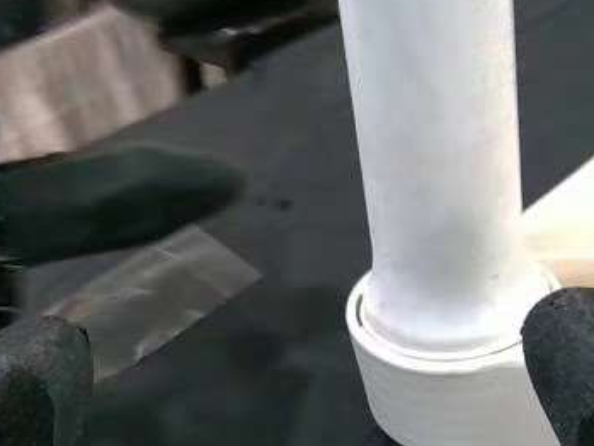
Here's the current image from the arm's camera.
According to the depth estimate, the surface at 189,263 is 32.6cm from the camera.
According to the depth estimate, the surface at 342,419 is 21.9cm from the camera.
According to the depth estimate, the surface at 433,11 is 14.1cm from the camera.
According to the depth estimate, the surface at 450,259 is 16.7cm from the camera.
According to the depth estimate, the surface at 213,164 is 20.0cm from the camera.
